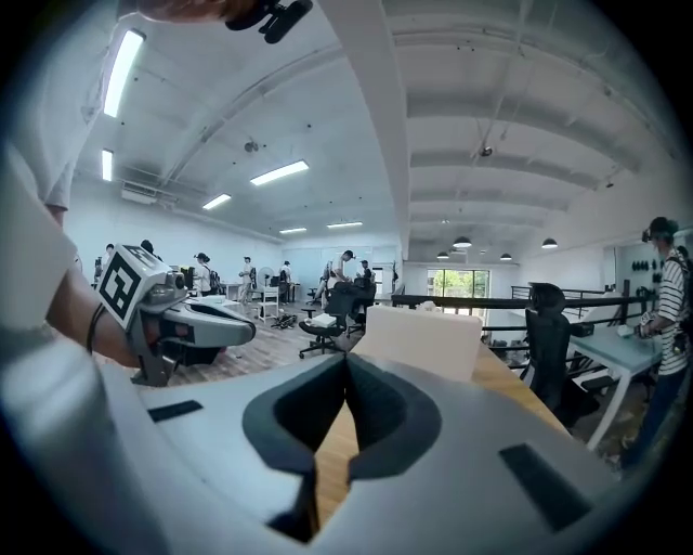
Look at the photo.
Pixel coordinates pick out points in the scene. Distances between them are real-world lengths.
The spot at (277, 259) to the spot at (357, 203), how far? Looks like 3.81 m.
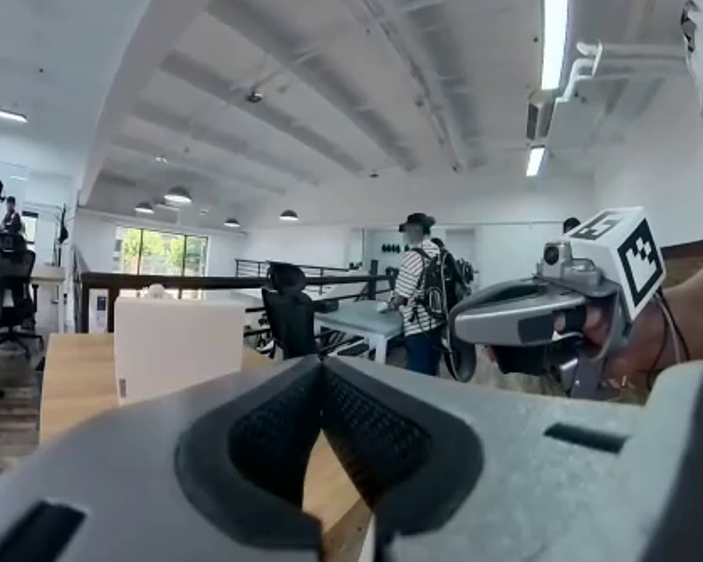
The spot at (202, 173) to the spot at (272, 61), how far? Looks like 4.19 m.
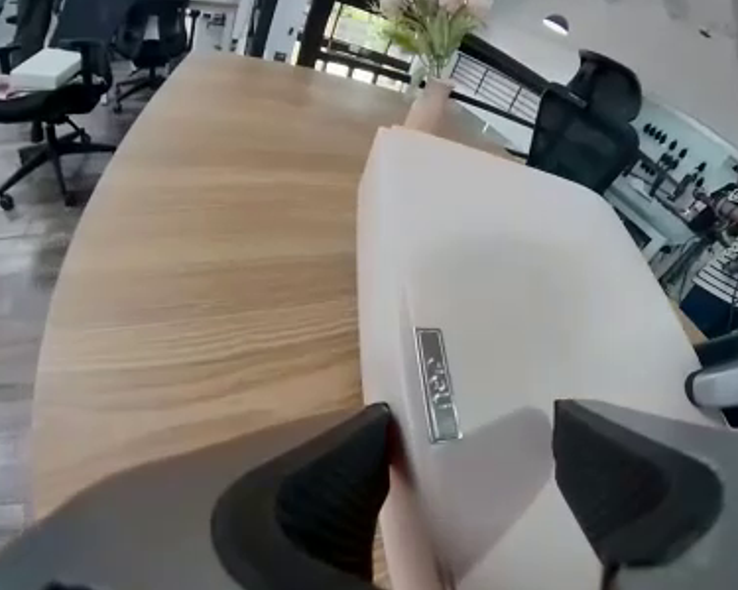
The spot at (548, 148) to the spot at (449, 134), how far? Looks like 0.59 m.
